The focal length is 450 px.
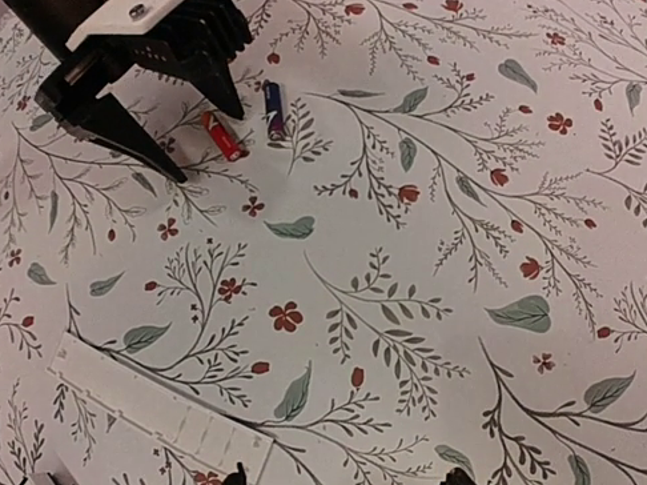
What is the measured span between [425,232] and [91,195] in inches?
8.70

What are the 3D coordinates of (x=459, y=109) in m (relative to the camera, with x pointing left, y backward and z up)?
(-0.083, -0.263, 0.082)

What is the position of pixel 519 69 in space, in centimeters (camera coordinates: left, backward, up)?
(-13.0, -26.9, 11.6)

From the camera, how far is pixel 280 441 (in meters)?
0.21

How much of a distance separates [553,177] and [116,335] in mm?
268

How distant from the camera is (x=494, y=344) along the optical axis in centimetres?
20.8

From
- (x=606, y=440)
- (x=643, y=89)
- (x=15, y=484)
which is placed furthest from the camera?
(x=643, y=89)

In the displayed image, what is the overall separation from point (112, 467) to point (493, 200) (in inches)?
10.14

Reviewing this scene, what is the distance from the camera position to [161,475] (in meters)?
0.21

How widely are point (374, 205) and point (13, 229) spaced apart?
26.4 cm

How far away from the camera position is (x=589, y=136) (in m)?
0.24

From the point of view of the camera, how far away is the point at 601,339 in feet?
0.65

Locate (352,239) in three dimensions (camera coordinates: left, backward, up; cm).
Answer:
(-1.5, -24.1, 0.2)

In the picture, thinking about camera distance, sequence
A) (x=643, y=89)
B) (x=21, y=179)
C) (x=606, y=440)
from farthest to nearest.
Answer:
1. (x=21, y=179)
2. (x=643, y=89)
3. (x=606, y=440)

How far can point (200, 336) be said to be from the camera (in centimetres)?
23.3

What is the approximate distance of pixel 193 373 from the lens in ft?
0.74

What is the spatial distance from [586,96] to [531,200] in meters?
0.10

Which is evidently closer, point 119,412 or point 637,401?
point 637,401

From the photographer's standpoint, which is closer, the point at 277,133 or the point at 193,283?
the point at 193,283

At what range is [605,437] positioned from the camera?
179mm

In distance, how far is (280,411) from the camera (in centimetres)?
21.2

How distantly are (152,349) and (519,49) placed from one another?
0.30 m

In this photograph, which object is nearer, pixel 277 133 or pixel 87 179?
pixel 277 133
